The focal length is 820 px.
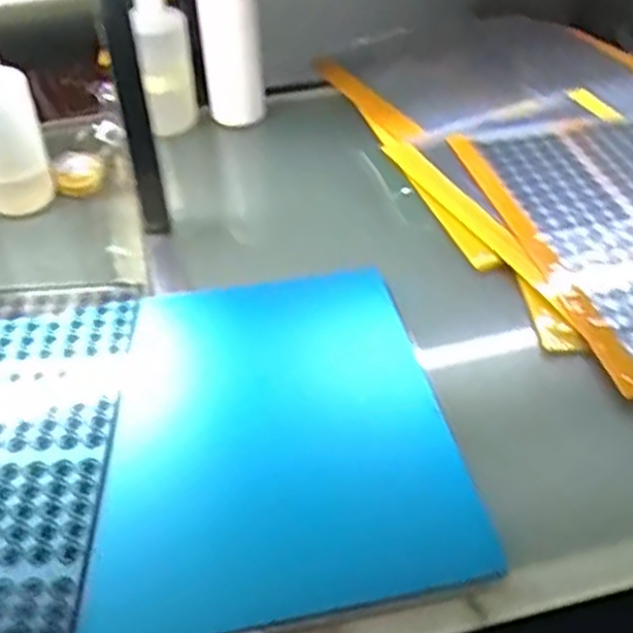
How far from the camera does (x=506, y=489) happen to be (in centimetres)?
61.0

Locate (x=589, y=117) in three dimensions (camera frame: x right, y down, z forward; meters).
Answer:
(0.338, -0.247, 1.023)

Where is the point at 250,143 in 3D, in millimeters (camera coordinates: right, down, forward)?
(-89, -231, 1108)

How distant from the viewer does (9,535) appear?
1.922ft

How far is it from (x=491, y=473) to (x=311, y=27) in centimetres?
69.1

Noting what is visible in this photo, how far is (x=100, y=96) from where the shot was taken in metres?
0.994

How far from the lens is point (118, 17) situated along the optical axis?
70.5cm

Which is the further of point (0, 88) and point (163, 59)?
point (163, 59)

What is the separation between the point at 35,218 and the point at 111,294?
213mm

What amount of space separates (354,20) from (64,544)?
2.773 ft

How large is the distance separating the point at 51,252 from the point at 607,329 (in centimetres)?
62.5

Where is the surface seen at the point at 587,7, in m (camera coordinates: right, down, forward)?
(0.664, -0.758, 2.026)

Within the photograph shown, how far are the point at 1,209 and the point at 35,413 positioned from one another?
0.899 ft

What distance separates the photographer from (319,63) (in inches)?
44.44

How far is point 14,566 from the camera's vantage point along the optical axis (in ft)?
1.844

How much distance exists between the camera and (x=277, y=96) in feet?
3.594

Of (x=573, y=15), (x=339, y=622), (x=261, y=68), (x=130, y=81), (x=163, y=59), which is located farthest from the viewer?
(x=573, y=15)

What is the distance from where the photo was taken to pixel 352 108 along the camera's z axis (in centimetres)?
114.1

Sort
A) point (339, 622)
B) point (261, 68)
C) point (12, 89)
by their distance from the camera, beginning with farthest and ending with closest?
1. point (261, 68)
2. point (12, 89)
3. point (339, 622)

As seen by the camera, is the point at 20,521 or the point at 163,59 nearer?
the point at 20,521

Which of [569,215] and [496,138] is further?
[496,138]

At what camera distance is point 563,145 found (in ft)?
3.146

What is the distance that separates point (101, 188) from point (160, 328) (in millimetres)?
277
